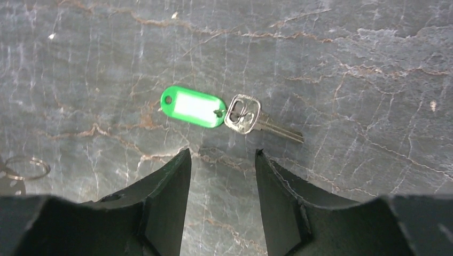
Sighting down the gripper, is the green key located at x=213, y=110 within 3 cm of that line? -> yes
